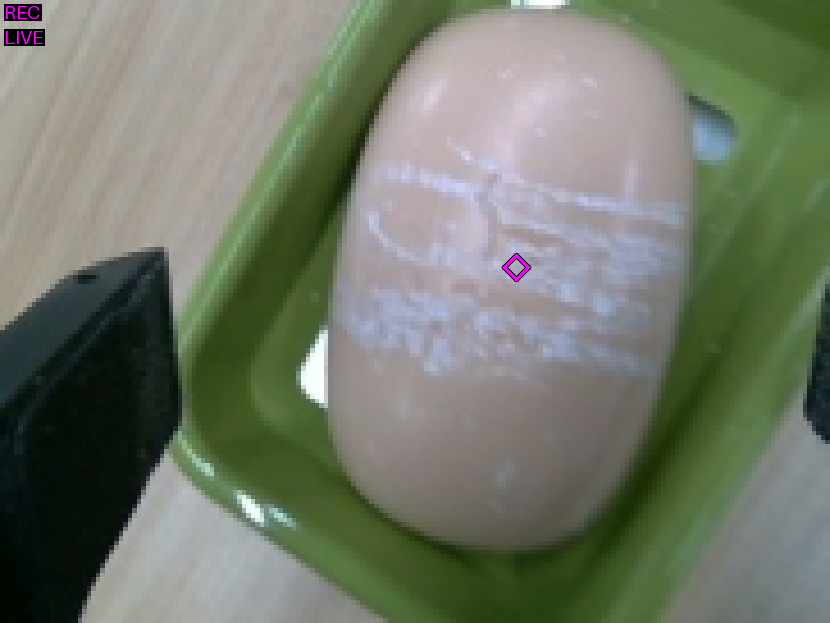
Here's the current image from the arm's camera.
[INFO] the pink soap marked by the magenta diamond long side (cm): 8.7
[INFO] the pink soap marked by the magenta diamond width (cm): 5.5
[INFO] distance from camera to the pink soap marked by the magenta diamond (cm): 11.6
